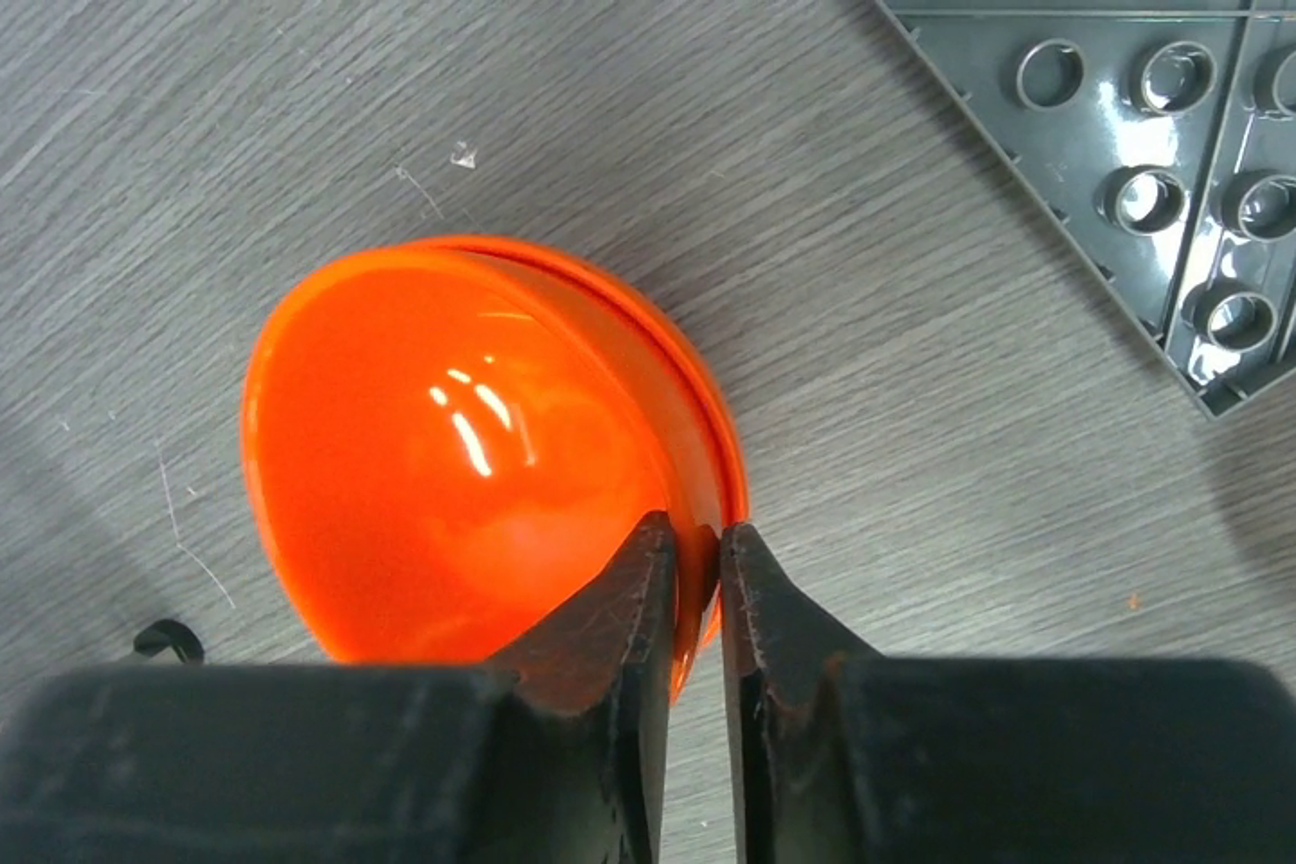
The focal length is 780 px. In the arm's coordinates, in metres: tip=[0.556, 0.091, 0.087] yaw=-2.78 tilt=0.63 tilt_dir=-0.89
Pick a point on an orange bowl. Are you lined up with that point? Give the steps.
Orange bowl: pixel (485, 409)
Going straight down, the gripper lands at: (755, 442)
Error right in the image ~ -0.053 m
Error up in the image ~ 0.018 m
Image right, in the arm's axes = (cos(yaw), sin(yaw)) = (cos(-2.78), sin(-2.78)) = (-0.935, -0.354)
Image up, in the arm's axes = (-sin(yaw), cos(yaw)) = (0.354, -0.935)
Move = error right * image right + error up * image up = -0.053 * (-0.935, -0.354) + 0.018 * (0.354, -0.935) = (0.056, 0.002) m
Target = tip + move = (0.556, 0.091) + (0.056, 0.002) = (0.612, 0.093) m
Length of the move = sqrt(0.056**2 + 0.002**2) = 0.056 m
Lined up (within 0.02 m)? 0.056 >= 0.02, so no
